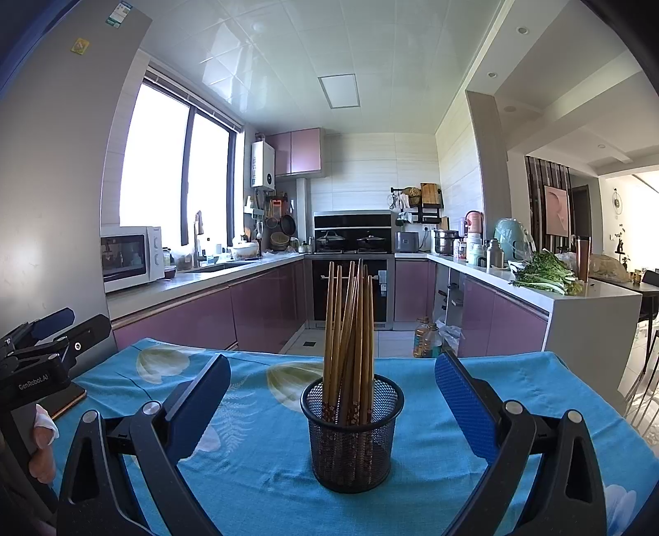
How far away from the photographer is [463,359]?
39.9 centimetres

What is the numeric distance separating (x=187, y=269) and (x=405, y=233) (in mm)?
2016

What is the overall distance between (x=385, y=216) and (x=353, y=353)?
273.2 cm

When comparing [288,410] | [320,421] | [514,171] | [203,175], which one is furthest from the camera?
[514,171]

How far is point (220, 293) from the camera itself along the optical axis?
114.9cm

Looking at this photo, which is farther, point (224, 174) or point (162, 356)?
point (224, 174)

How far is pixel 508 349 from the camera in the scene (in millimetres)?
744

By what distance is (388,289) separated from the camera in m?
2.46

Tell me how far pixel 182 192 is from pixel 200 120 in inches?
29.48

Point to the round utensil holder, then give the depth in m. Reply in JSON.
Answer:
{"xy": [352, 436], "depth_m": 0.165}

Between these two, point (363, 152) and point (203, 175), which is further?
point (363, 152)

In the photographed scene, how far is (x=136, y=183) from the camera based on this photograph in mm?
1154

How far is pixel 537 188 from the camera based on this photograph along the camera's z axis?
2442mm

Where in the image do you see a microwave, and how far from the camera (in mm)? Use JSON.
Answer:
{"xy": [130, 258], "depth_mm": 769}

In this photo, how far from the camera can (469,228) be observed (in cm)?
167.2

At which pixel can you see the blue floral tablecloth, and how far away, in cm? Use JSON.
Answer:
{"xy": [263, 454], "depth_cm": 23.3}

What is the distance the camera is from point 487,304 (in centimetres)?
99.2

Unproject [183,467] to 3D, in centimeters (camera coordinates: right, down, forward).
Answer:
(-16.3, 20.1, 18.8)

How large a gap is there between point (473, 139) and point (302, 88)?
1467 mm

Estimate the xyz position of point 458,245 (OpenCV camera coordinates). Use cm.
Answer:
(99.6, -31.3, 179.7)
